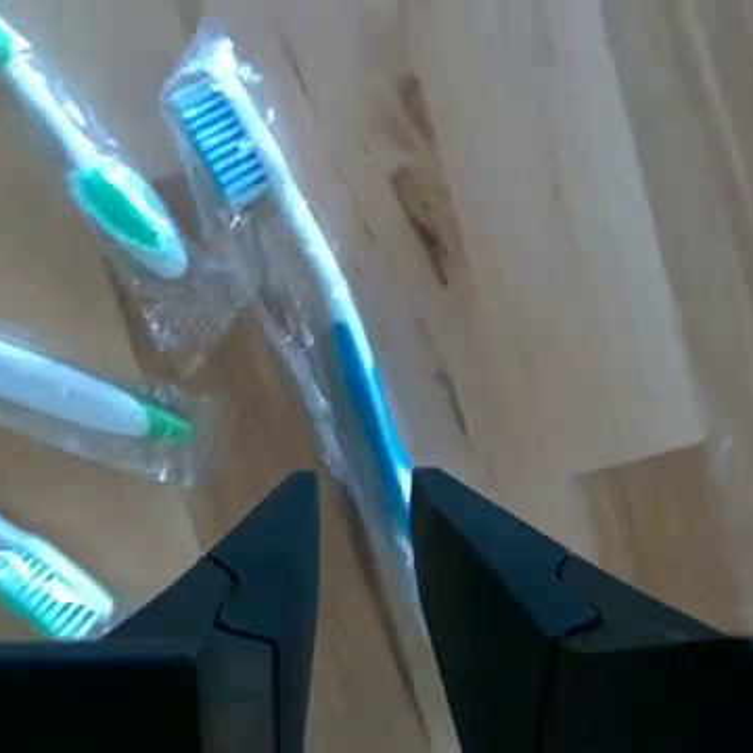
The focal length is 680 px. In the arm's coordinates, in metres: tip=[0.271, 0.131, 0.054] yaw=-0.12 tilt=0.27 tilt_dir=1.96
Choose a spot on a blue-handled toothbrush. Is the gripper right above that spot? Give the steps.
Blue-handled toothbrush: at (360, 383)
Spot straight below the gripper: (386, 427)
Offset right in the picture: about -0.006 m
Offset up in the picture: about 0.010 m
Picture right, in the arm's axes = (cos(yaw), sin(yaw)) = (cos(-0.12), sin(-0.12)) = (0.993, -0.120)
Picture up, in the arm's axes = (-sin(yaw), cos(yaw)) = (0.120, 0.993)
Move = offset right * picture right + offset up * picture up = -0.006 * (0.993, -0.120) + 0.010 * (0.120, 0.993) = (-0.005, 0.011) m
Target = tip + move = (0.271, 0.131) + (-0.005, 0.011) = (0.266, 0.142) m
Length of the move = sqrt((-0.005)^2 + 0.011^2) = 0.012 m
Lined up (within 0.02 m)? 0.012 < 0.02, so yes
